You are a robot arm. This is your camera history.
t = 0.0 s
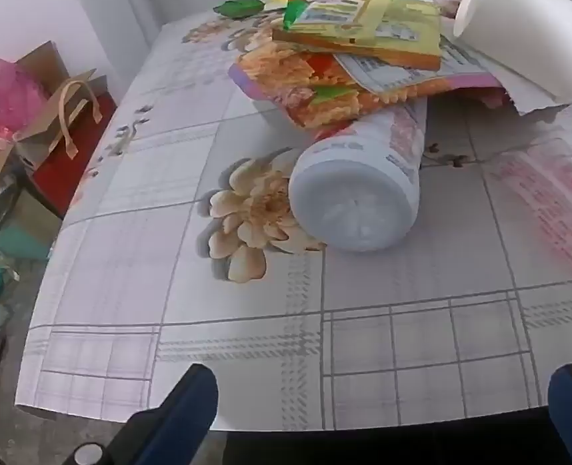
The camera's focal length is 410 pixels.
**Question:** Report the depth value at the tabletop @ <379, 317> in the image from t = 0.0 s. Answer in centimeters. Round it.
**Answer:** The depth is 20 centimetres.

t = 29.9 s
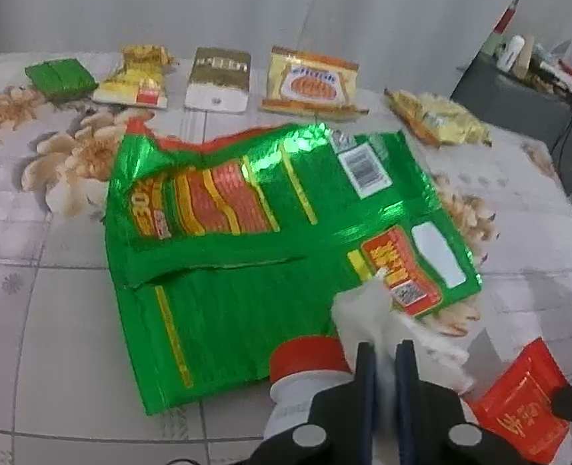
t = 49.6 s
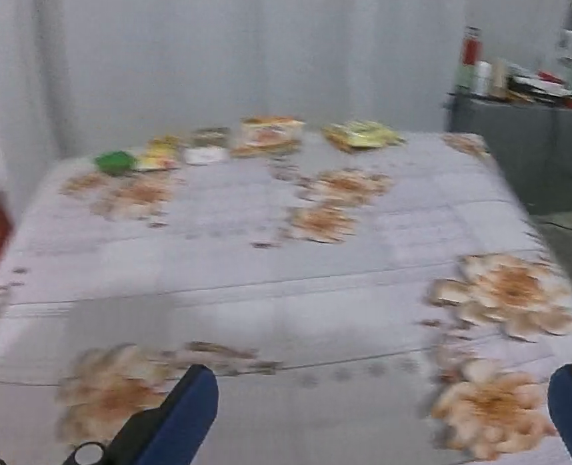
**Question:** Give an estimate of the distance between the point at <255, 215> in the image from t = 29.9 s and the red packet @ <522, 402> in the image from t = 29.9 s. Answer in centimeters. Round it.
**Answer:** They're about 19 centimetres apart.

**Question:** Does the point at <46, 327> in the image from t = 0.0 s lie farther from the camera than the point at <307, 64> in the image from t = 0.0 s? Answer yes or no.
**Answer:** yes

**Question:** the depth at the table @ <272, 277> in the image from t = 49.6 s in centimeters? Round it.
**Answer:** Around 37 centimetres.

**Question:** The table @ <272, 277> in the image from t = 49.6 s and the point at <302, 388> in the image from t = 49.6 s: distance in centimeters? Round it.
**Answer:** It comes to 12 centimetres.

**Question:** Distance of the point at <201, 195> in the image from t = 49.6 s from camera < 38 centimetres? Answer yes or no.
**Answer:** no

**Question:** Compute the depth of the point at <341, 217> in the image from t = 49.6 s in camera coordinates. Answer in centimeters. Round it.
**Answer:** I'd say 44 centimetres.

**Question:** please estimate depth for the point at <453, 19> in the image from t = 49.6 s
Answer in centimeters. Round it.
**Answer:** 99 centimetres from the camera.

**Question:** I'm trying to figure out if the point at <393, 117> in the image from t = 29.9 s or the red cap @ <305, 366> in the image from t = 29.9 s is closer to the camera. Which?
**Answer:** That would be the red cap @ <305, 366> in the image from t = 29.9 s.

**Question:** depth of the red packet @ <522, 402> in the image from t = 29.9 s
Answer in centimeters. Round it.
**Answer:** I'd say 18 centimetres.

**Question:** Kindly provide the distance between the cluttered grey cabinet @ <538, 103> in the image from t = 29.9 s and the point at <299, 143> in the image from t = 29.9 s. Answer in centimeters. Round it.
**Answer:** Somewhere around 89 centimetres.

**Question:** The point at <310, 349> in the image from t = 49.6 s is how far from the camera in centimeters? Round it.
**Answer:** That's 29 centimetres.

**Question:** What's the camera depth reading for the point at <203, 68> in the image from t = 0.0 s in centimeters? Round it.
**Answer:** It's roughly 45 centimetres from the lens.

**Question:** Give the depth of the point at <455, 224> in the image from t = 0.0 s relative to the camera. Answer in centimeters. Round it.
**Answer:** The point at <455, 224> in the image from t = 0.0 s sits about 22 centimetres away.

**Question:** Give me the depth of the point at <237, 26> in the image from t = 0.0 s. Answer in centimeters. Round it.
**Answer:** About 52 centimetres from the camera.

